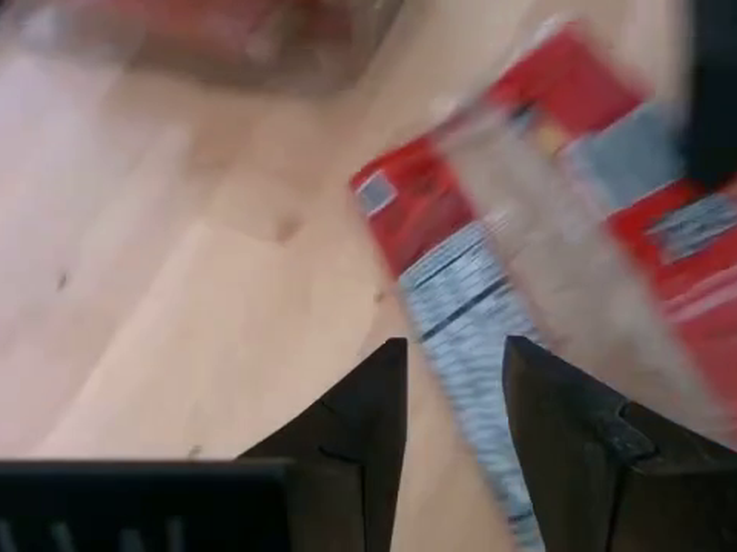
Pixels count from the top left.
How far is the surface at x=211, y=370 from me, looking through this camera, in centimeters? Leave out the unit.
18.9

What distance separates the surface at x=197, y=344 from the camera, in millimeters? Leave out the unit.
195

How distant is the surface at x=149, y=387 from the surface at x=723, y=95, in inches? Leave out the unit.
8.3

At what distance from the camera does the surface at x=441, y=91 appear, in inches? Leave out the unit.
8.9

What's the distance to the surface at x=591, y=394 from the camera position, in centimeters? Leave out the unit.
7.3

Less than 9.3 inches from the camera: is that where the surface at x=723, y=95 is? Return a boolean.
true

